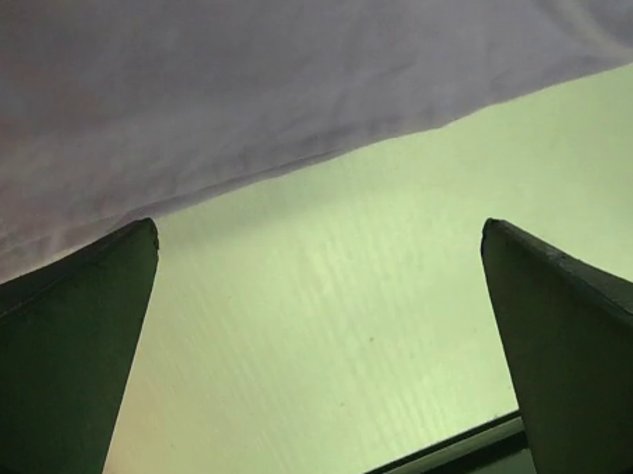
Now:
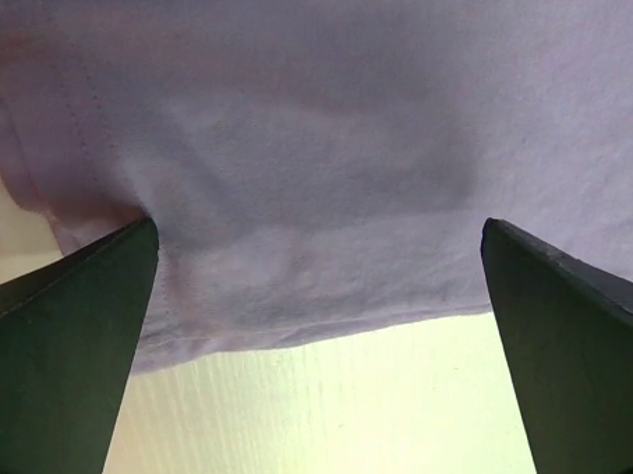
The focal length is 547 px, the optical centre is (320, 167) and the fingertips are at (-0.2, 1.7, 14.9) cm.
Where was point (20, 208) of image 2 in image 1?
out of view
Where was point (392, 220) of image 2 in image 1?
[174, 100]
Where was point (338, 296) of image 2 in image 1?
[150, 177]
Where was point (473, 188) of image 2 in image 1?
[236, 58]
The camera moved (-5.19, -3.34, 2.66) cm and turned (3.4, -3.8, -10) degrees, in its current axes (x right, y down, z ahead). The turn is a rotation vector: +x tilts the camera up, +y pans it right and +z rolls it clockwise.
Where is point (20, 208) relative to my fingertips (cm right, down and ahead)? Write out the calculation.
In image 1: out of view, so can't triangulate
Depth by eye ≈ 14.0 cm
Right of the camera = (x - centre x) * depth / focal length = (20 - 320) * 14.0 / 547 = -7.7 cm
Down from the camera = (y - centre y) * depth / focal length = (208 - 167) * 14.0 / 547 = 1.0 cm
Offset = (right, down, depth) - fingertips = (-7.7, 1.0, 14.0) - (-0.2, 1.7, 14.9) = (-7.5, -0.7, -0.9) cm
Between the fingers? no
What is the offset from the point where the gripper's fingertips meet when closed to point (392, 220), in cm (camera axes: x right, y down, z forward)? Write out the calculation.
In image 1: (174, 100)
Lens distortion: small
Without the rotation = (174, 100) rotated by (-3.4, 3.8, 10) degrees = (224, 113)
Disparity in x = 224 - 392 = -168 px
Pixels from centre = 224 - 320 = -96 px
Depth = (focal length * move right - pixels from centre * move ahead) / disparity = (547 * (-5.19) - (-96) * 2.66) / (-168) = (-2838.93 - (-255.36)) / (-168) = -2583.57 / (-168) = 15.4 cm
Right of the camera = (x - centre x) * depth / focal length = (392 - 320) * 15.4 / 547 = 2.0 cm
Down from the camera = (y - centre y) * depth / focal length = (220 - 167) * 15.4 / 547 = 1.5 cm
Offset = (right, down, depth) - fingertips = (2.0, 1.5, 15.4) - (-0.2, 1.7, 14.9) = (2.2, -0.2, 0.5) cm
Between the fingers? maybe
